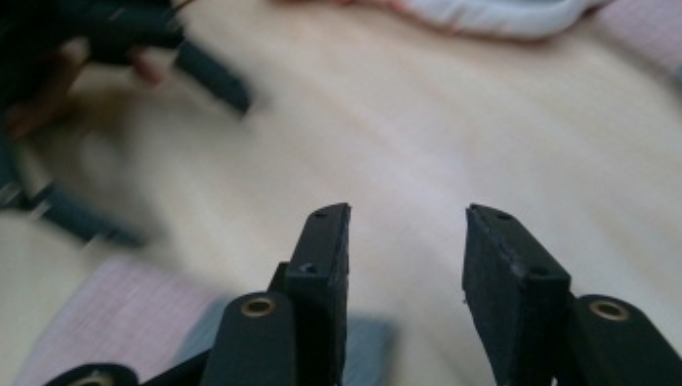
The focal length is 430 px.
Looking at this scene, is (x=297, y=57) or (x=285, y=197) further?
(x=297, y=57)

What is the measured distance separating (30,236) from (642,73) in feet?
0.971

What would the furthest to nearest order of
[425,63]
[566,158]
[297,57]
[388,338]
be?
[297,57] → [425,63] → [566,158] → [388,338]

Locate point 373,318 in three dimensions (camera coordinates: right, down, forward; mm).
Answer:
(12, 45, 150)

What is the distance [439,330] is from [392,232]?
42mm

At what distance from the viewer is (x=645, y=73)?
179mm

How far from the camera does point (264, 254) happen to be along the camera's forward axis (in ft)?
0.576

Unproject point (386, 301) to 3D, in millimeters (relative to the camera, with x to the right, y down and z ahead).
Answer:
(17, 40, 153)

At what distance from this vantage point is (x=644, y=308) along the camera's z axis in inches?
5.14

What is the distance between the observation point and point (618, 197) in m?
0.152

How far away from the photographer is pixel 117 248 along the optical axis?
196 millimetres

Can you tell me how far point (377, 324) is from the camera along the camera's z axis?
5.62 inches

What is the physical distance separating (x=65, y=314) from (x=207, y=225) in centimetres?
6.1

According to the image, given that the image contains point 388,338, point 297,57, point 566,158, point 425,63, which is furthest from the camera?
point 297,57

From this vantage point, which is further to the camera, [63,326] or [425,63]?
[425,63]

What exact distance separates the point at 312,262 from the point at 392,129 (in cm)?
12.8

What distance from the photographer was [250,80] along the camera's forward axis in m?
0.237

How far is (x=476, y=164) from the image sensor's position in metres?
0.175

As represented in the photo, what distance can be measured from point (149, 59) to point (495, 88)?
0.176m

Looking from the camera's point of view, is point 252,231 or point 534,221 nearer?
point 534,221

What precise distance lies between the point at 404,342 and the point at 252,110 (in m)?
0.142

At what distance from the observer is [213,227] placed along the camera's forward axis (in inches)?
7.45

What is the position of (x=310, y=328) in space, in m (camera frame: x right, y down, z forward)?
(-0.005, 0.024, 0.075)
